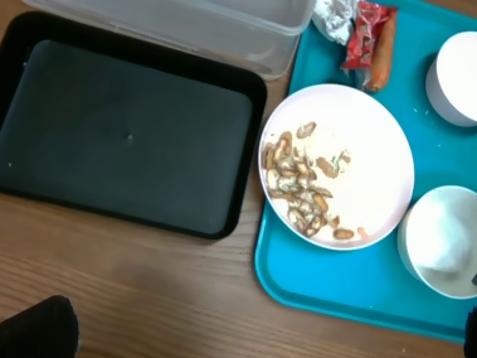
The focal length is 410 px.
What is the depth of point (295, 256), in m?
0.45
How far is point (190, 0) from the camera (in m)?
0.39
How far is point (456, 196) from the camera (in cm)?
47.3
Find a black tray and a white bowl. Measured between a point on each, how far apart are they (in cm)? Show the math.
Black tray: pixel (113, 124), depth ≈ 44.1 cm
White bowl: pixel (452, 219), depth ≈ 48.2 cm
Offset in the image plane ≈ 39.9 cm
Depth offset = 48.2 − 44.1 = 4.1 cm
Total distance = √(offset in the image plane² + depth offset²) = √(39.9² + 4.1²) = 40.1 cm
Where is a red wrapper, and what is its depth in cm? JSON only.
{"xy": [374, 14], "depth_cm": 51.0}
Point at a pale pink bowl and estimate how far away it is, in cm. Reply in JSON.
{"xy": [475, 78], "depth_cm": 52.3}
